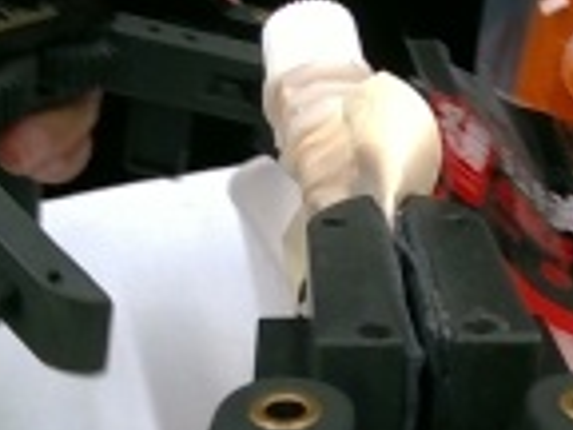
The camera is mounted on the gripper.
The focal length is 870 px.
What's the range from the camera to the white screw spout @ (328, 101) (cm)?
14.6 cm

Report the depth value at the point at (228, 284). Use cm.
42.3 cm

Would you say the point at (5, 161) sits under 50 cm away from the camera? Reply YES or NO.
YES

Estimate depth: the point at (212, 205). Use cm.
48.0 cm

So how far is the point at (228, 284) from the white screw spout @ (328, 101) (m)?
0.284 m

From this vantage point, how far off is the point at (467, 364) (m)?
0.078 m

